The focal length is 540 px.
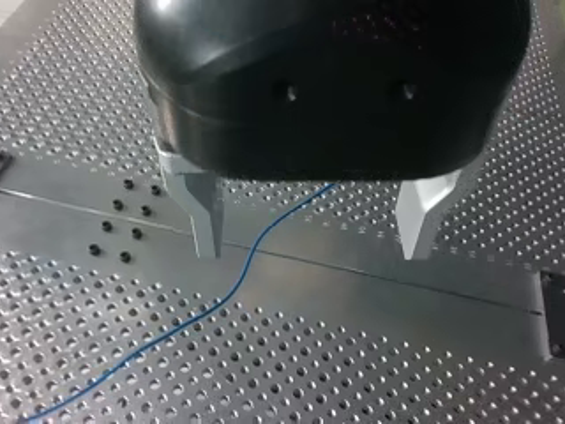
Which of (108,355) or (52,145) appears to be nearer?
(108,355)

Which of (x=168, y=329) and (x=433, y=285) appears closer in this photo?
(x=168, y=329)

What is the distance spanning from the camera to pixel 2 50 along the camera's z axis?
2.250ft

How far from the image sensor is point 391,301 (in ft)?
1.727

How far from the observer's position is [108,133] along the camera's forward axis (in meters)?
0.618

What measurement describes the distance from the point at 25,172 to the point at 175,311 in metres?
0.233

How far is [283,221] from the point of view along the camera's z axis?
1.873ft

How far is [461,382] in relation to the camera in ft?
1.582

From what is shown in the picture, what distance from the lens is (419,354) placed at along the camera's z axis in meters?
0.494

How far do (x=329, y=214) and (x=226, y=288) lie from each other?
0.147m

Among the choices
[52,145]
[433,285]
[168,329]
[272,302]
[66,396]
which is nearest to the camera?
[66,396]

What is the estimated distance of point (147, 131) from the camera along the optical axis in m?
0.628

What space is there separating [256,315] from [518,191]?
360 millimetres

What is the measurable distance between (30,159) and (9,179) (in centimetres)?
3.3

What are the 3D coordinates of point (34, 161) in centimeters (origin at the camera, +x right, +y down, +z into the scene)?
(-26.7, -5.4, 57.6)

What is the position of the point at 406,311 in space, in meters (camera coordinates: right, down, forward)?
(0.121, 0.097, 0.521)

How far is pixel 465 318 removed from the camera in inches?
20.69
